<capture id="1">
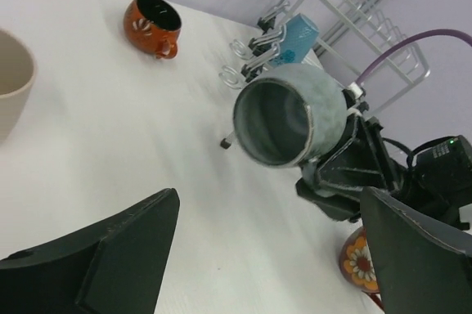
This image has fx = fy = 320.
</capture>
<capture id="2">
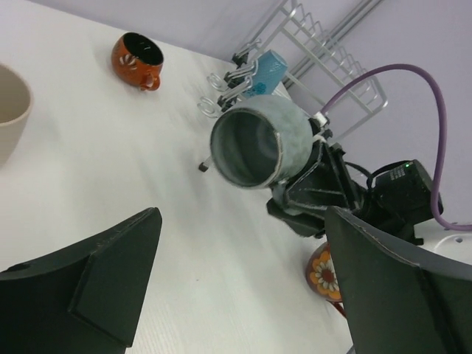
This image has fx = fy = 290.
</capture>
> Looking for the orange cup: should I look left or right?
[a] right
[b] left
b
